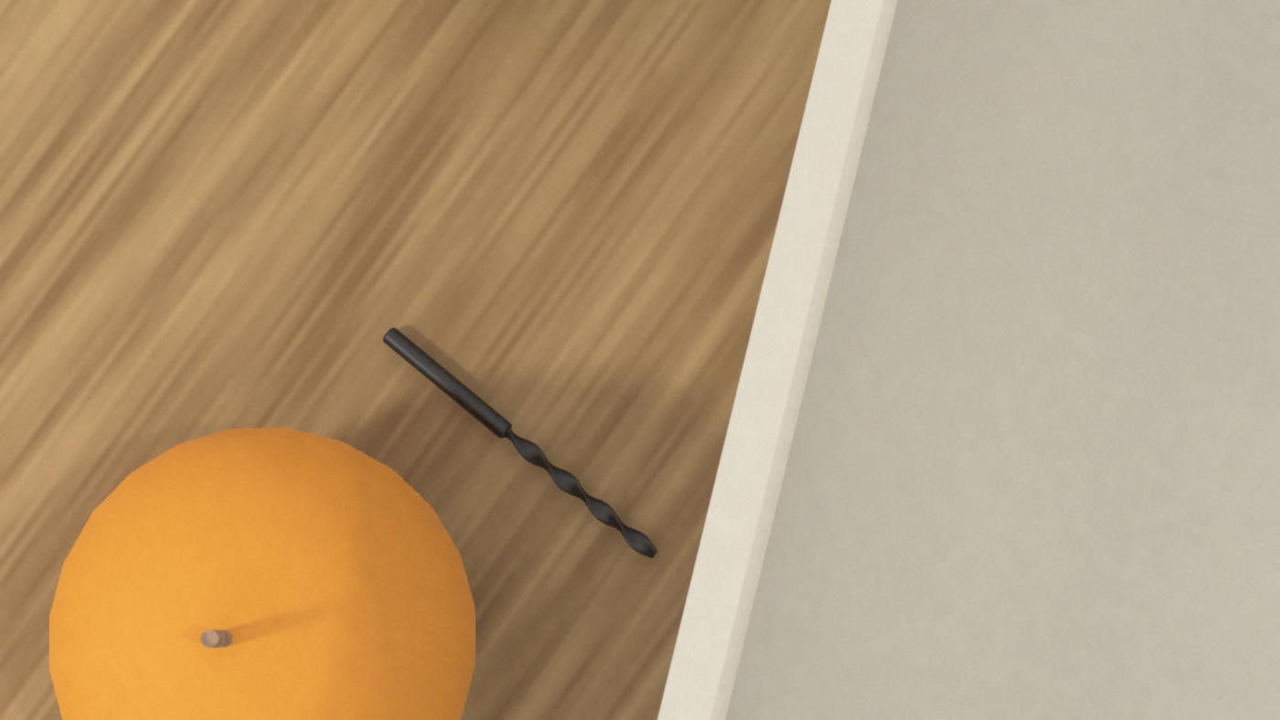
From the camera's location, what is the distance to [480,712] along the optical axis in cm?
43.8

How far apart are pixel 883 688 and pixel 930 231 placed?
0.249 ft

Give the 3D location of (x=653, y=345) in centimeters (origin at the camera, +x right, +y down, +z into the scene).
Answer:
(0.2, -0.2, 44.3)

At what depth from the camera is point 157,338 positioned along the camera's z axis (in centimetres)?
44.8

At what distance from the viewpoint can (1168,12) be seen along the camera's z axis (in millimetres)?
442

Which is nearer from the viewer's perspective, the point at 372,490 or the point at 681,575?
the point at 372,490

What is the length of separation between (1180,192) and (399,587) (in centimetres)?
14.8

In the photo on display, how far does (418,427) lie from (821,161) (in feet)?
0.60

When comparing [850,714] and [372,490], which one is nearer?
[372,490]

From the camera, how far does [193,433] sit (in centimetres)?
44.6

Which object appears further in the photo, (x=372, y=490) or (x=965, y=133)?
(x=965, y=133)

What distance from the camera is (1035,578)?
0.43 meters

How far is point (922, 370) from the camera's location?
43.8 centimetres

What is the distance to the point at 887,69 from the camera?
0.44 m

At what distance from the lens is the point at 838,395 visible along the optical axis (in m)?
0.44

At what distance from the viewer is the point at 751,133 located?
1.464ft

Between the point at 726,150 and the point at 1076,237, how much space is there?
2.37 inches

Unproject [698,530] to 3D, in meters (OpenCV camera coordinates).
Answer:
(0.010, 0.028, 0.440)

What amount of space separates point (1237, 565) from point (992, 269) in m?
0.06

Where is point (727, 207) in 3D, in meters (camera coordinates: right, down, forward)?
(0.015, -0.026, 0.445)

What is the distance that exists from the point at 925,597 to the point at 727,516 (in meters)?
0.17
